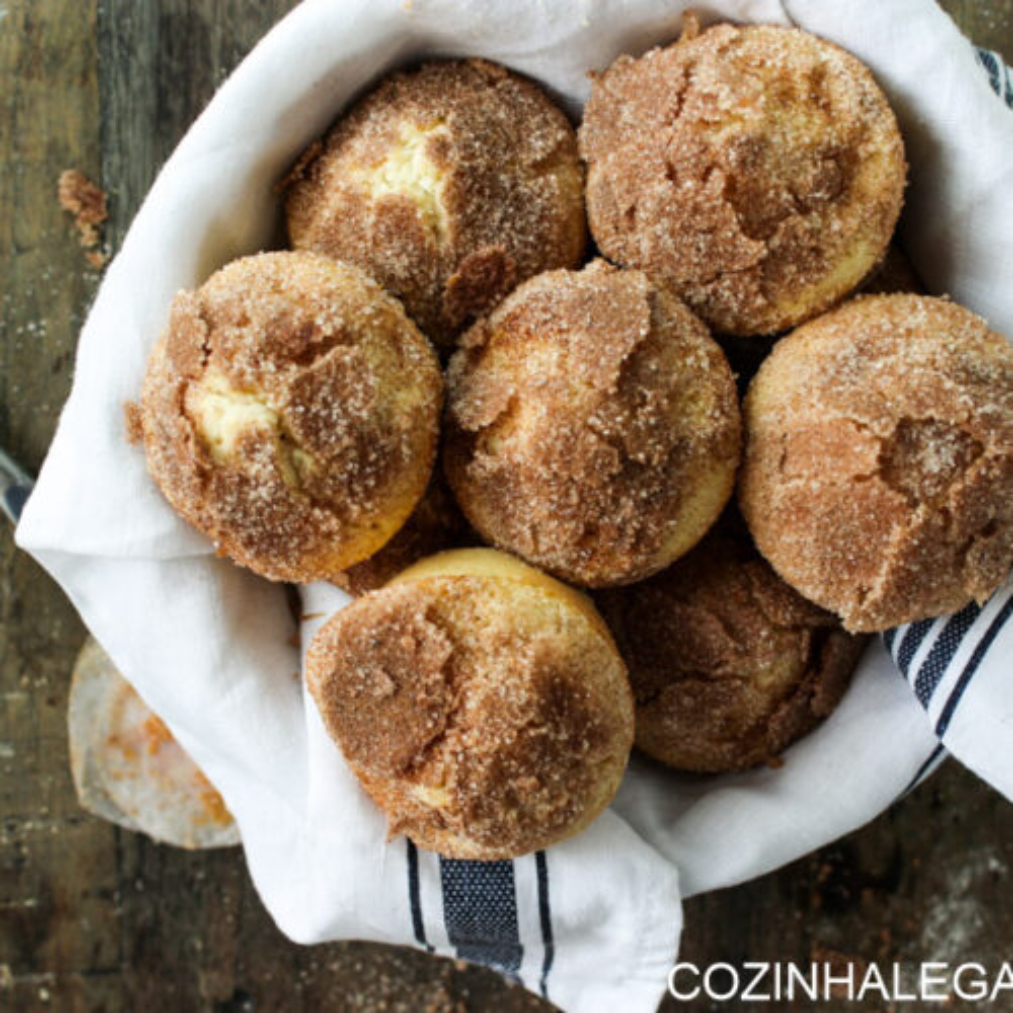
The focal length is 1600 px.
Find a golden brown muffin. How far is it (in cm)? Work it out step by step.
Location: (292, 412)
Edges: (268, 254), (317, 578)
Size in the image = √((317 − 268)² + (578 − 254)²) = 328 px
True size ≈ 6.7 cm
Distance = focal length × true size / size in the image = 1600 × 6.7 / 328 = 32.7 cm
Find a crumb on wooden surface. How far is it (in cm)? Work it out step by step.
Location: (84, 211)
Edges: (71, 169), (102, 266)
Size in the image = √((102 − 71)² + (266 − 169)²) = 102 px
True size ≈ 2.8 cm
Distance = focal length × true size / size in the image = 1600 × 2.8 / 102 = 43.9 cm
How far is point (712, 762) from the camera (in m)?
0.388
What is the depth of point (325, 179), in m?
0.366
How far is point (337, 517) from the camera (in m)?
0.332
